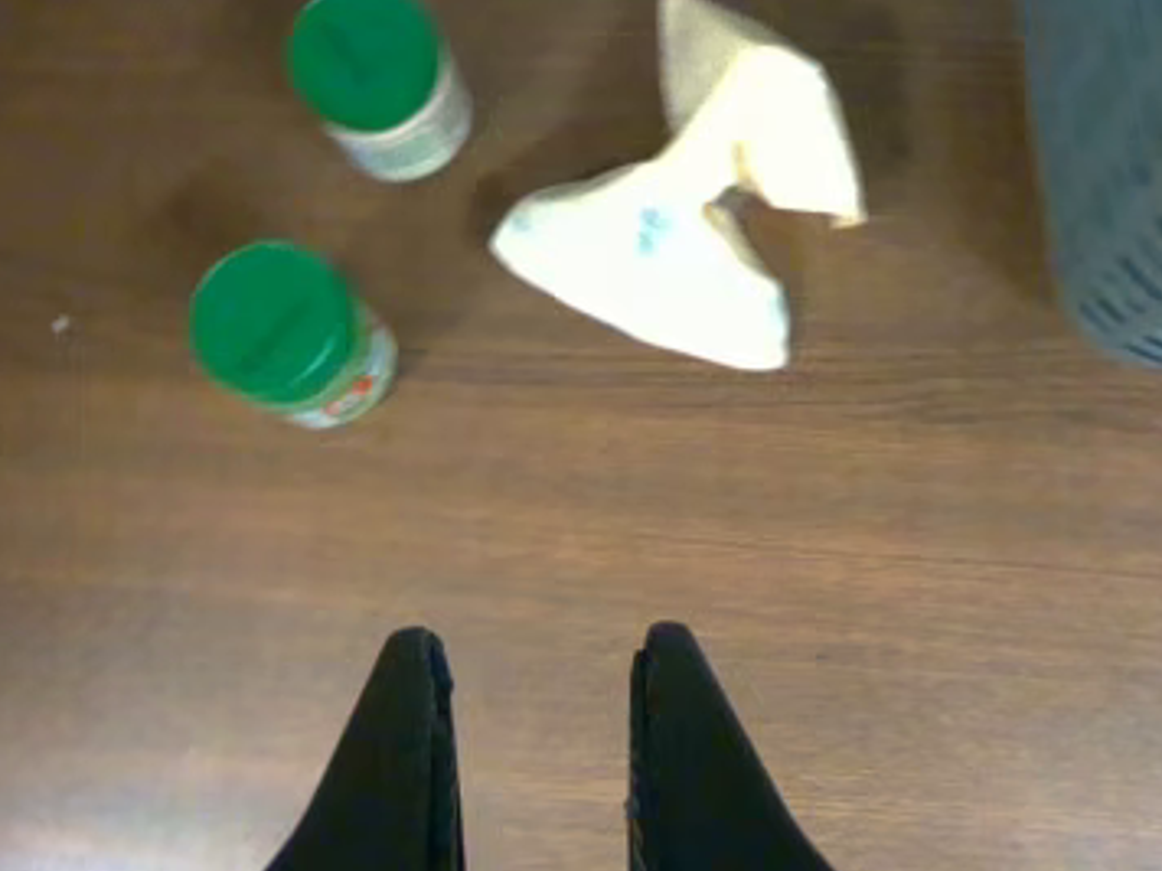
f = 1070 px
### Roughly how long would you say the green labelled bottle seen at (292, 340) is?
0.094 m

